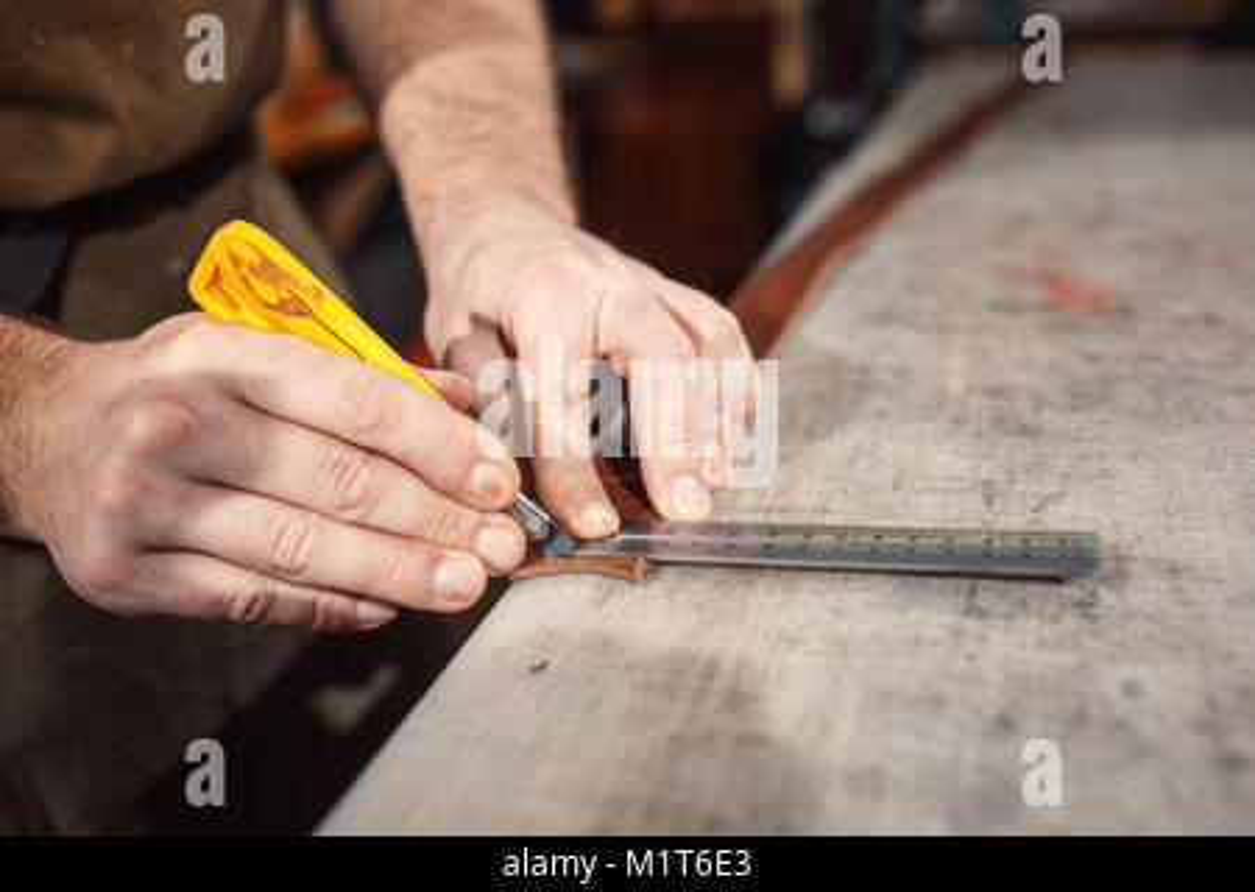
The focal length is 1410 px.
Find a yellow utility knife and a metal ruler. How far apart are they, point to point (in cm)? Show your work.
Yellow utility knife: at (316, 319), depth ~ 45.7 cm
Metal ruler: at (854, 550), depth ~ 44.4 cm
Difference in the image plane ~ 18.8 cm
Depth difference = 45.7 - 44.4 = 1.3 cm
Distance = sqrt(difference in the image plane**2 + depth difference**2) = sqrt(18.8**2 + 1.3**2) = 18.8 cm
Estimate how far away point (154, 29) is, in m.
0.604
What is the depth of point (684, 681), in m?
0.401
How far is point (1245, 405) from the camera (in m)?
0.529
